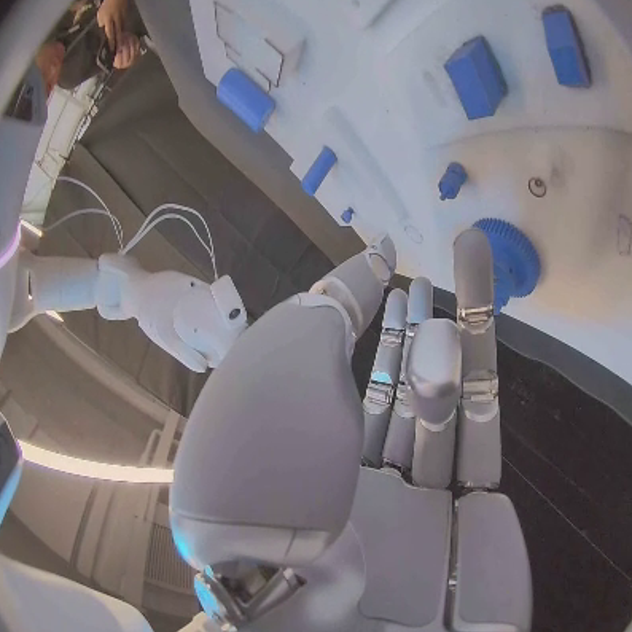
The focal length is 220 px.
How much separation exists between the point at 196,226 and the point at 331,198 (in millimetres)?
1133

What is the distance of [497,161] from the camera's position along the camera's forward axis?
7.8 cm

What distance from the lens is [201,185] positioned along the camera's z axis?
110.1cm

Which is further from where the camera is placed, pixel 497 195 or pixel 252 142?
pixel 252 142

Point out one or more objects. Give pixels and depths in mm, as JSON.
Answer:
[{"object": "blue gear", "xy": [507, 261], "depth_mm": 103}]

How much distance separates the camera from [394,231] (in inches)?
8.92

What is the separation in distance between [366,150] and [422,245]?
0.319ft

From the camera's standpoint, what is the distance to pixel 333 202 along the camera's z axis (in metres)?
0.284

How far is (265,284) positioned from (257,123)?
118.9cm

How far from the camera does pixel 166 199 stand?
104.7 cm

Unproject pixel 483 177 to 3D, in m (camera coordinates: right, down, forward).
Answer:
(0.095, -0.068, 0.094)

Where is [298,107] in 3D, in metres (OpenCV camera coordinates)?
(-0.021, -0.163, 0.176)

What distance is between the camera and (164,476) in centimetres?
120.2

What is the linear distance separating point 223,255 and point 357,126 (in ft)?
4.102

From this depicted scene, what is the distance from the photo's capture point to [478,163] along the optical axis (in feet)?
0.293

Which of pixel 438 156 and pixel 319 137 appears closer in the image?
pixel 438 156

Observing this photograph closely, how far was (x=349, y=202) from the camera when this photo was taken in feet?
0.827

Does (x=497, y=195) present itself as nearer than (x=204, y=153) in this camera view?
Yes
